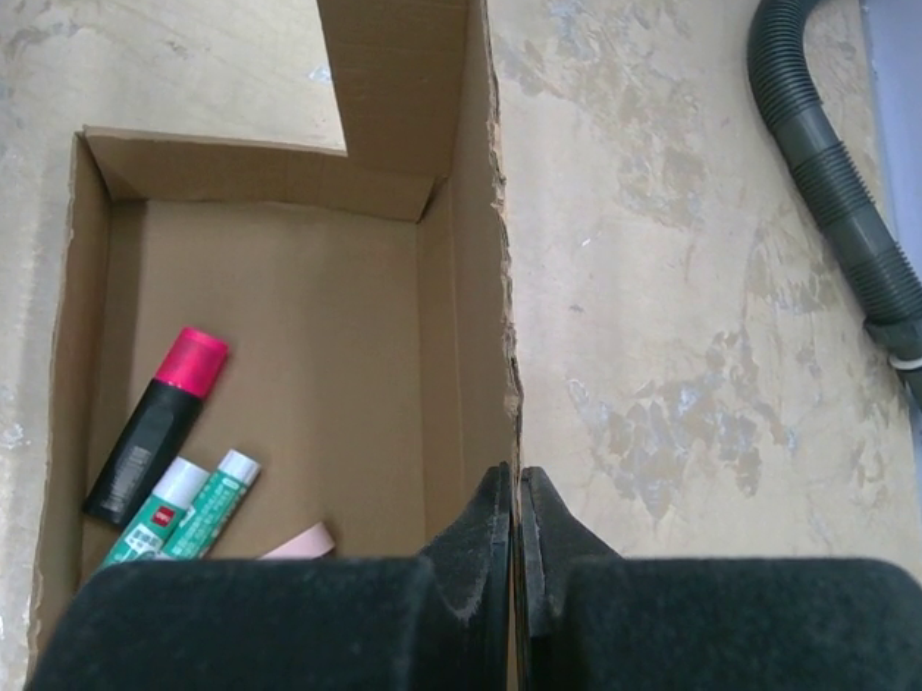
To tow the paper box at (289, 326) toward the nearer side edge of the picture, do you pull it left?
yes
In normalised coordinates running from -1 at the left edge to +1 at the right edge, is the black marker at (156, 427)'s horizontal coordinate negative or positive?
negative
